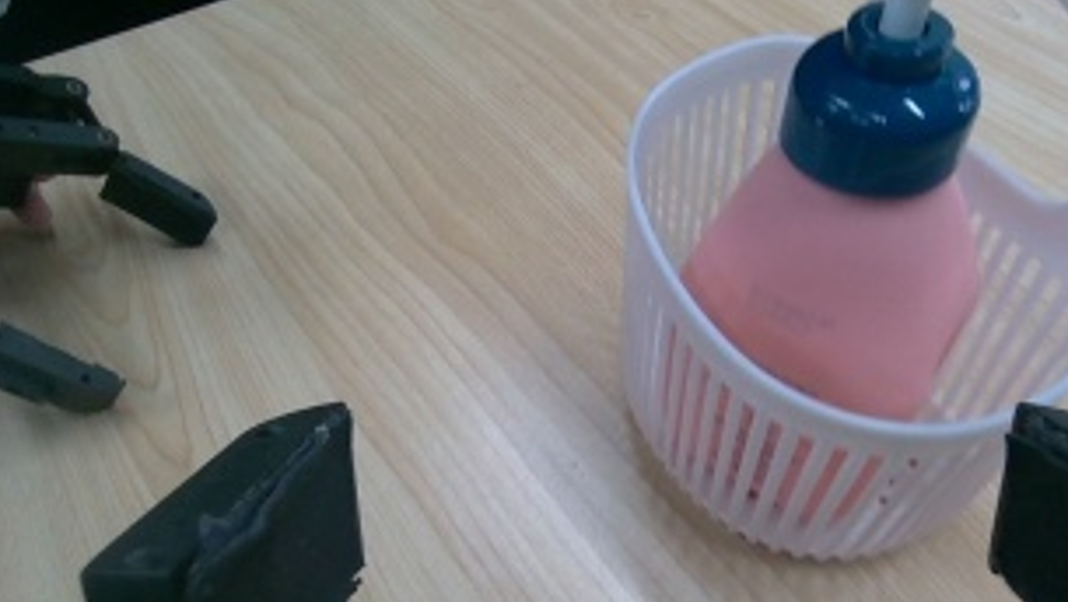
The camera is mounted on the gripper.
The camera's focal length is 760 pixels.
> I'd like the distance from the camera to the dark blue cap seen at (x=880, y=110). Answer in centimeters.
About 15 cm.
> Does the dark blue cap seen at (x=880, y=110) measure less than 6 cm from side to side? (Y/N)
Y.
